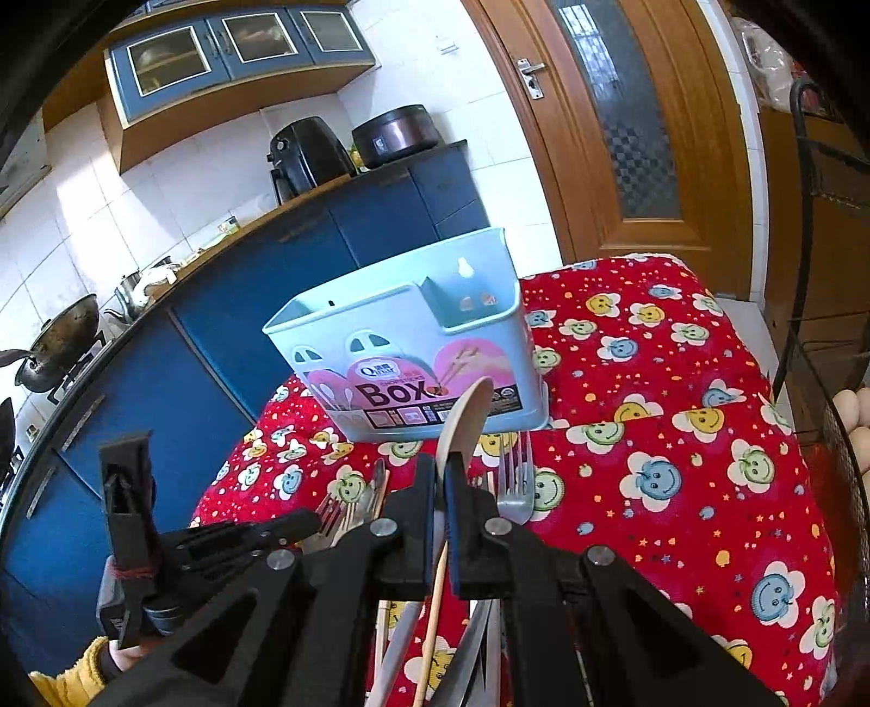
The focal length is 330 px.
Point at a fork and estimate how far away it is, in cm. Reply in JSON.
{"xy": [515, 499], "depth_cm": 19.4}
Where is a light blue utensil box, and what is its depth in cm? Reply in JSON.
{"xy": [387, 342], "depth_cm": 20.8}
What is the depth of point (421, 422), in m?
0.255
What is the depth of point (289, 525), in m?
0.200
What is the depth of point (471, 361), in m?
0.209
